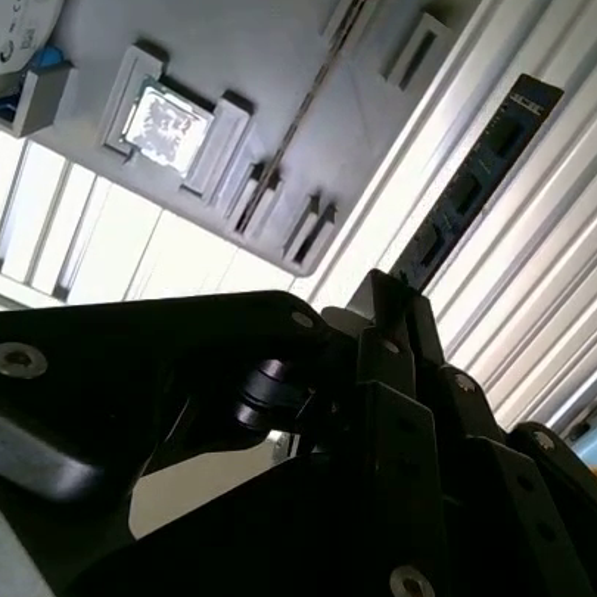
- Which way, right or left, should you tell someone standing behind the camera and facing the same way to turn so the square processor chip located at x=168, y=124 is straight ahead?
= left
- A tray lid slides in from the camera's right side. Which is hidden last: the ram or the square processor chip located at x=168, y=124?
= the square processor chip
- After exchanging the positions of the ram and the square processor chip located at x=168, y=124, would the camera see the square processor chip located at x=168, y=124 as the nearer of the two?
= yes
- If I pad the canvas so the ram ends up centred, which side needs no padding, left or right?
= left
